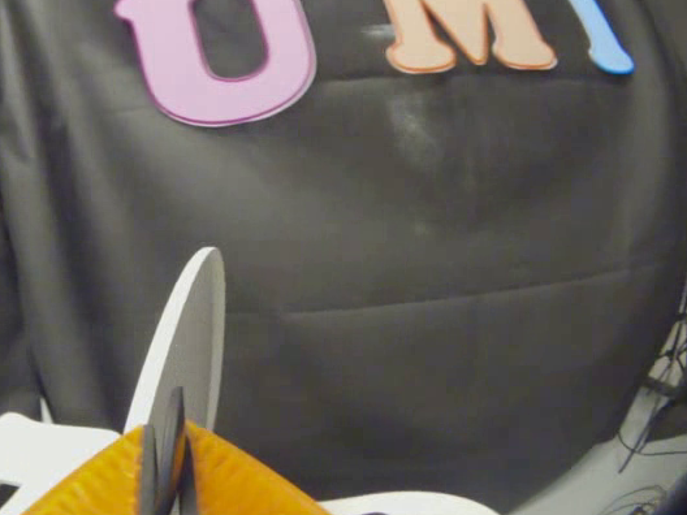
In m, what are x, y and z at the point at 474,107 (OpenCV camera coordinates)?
(0.228, -0.251, 0.596)

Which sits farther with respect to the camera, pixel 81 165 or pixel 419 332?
pixel 419 332

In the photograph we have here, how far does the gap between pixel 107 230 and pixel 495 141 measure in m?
0.615

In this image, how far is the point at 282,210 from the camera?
56.8 centimetres

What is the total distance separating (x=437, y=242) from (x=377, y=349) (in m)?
0.197

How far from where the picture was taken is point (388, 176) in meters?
0.587

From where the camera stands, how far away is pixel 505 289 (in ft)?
2.138

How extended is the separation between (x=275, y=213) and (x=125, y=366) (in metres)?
0.350

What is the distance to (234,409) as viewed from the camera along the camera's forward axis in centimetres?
60.4

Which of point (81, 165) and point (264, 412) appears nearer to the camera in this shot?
point (81, 165)

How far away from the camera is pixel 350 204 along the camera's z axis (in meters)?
0.583

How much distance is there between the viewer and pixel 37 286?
472mm

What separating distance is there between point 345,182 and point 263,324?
254mm

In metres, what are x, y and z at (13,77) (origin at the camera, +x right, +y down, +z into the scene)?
(-0.468, -0.327, 0.430)

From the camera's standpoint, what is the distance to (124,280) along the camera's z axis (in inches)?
21.28

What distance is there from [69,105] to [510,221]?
0.713 metres

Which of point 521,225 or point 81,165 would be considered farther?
point 521,225

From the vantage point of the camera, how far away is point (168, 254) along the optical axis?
549mm

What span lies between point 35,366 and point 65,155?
0.380 meters

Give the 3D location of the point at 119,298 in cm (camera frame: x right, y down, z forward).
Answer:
(-32.0, 7.2, 54.2)

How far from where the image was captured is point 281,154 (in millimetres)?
556
